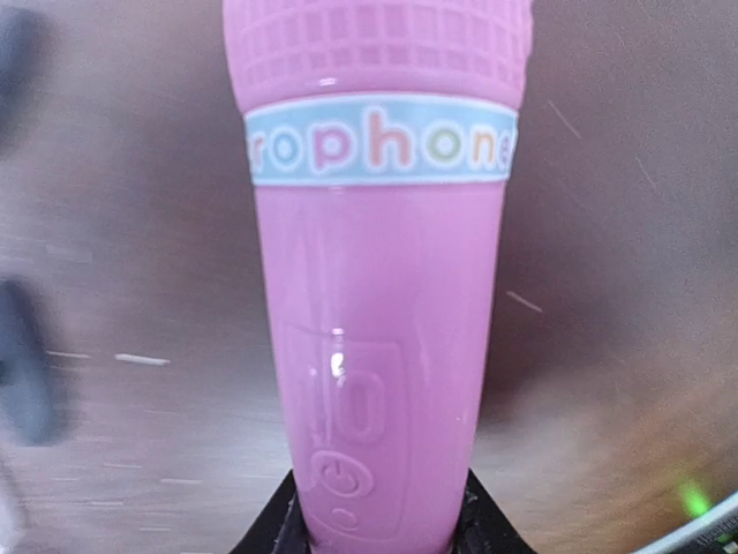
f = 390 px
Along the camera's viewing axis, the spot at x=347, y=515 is 5.7 cm out.
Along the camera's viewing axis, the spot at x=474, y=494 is 6.9 cm out.
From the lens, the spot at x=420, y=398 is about 5.1 cm away.
